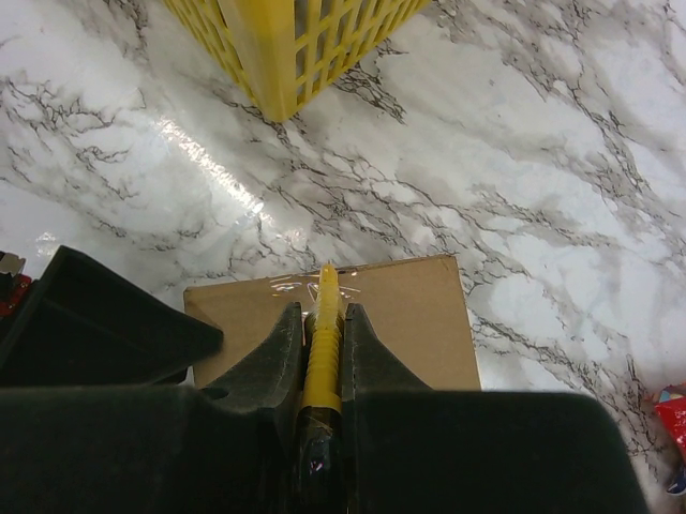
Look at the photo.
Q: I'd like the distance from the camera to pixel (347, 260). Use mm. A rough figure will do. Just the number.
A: 314
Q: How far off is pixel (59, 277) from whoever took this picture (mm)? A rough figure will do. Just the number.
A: 164
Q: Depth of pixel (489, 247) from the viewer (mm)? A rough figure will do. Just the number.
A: 326
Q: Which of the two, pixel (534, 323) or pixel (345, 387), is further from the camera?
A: pixel (534, 323)
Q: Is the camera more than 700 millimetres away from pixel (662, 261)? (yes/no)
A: no
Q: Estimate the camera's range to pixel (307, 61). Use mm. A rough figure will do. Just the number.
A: 230
